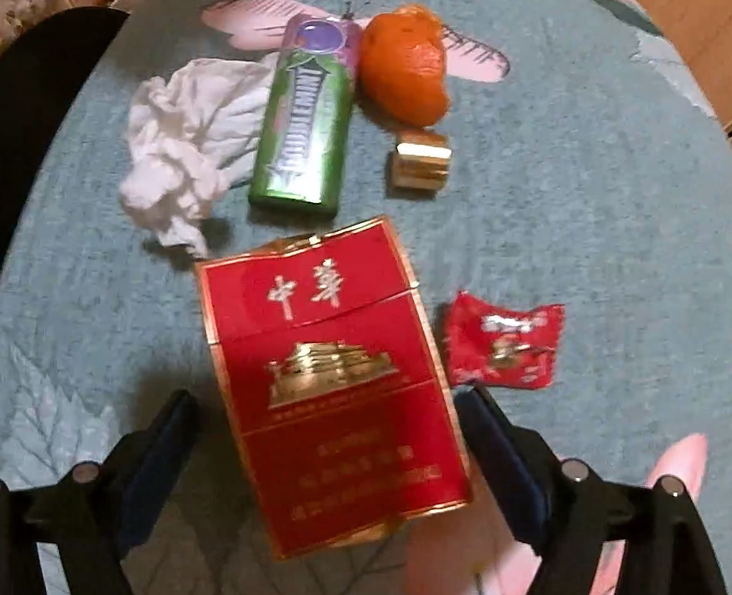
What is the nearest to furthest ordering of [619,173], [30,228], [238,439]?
[238,439] < [30,228] < [619,173]

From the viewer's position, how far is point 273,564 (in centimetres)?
10.4

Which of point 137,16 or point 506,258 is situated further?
point 137,16

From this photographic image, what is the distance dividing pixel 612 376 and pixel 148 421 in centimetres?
17.4

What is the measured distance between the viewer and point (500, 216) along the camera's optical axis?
138 millimetres

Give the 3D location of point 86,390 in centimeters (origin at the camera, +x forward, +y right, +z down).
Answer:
(10.9, -10.1, 3.5)

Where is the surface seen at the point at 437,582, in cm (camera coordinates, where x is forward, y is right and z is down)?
(10.7, 2.8, 10.1)

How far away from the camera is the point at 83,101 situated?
137 mm

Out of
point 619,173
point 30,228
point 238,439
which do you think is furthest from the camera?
point 619,173

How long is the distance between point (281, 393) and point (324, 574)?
6.8 cm

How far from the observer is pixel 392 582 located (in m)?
0.106

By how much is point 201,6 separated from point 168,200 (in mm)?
155

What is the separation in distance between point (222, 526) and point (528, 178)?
0.570ft

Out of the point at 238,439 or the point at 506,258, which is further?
the point at 506,258

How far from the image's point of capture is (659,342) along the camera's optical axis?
13.3cm

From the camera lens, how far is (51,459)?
0.100 meters

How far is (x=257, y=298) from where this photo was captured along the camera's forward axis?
10.8 centimetres

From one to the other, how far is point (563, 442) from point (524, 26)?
0.708 feet

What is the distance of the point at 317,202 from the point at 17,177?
0.158 m

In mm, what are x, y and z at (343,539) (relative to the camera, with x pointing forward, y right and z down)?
(93, -5, 68)

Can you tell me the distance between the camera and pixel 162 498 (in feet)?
0.251

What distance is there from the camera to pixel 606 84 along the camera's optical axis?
0.543ft

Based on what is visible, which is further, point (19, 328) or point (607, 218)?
point (607, 218)
